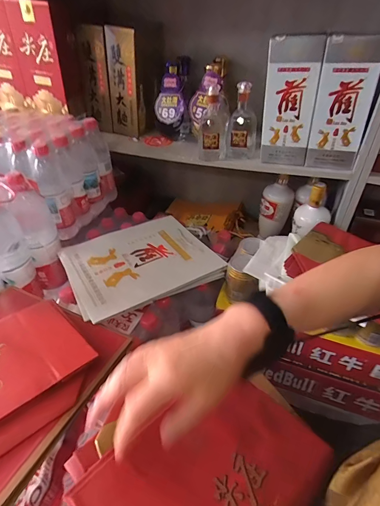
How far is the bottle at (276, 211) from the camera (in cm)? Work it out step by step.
Edges: (282, 175), (269, 236)
Actual size ≈ 17.8 cm
Size in the image = √((282 - 269)² + (236 - 175)²) = 62 px
Focal length ≈ 310 px
Distance = focal length · actual size / size in the image = 310 · 17.8 / 62 = 89.0 cm
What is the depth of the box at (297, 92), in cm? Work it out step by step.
Edges: (298, 35), (284, 164)
Actual size ≈ 27.7 cm
Size in the image = √((298 - 284)² + (164 - 35)²) = 130 px
Distance = focal length · actual size / size in the image = 310 · 27.7 / 130 = 66.1 cm
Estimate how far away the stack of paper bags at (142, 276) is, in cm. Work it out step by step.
Edges: (80, 314), (226, 262)
Actual size ≈ 33.4 cm
Size in the image = √((226 - 80)² + (314 - 262)²) = 155 px
Distance = focal length · actual size / size in the image = 310 · 33.4 / 155 = 66.8 cm
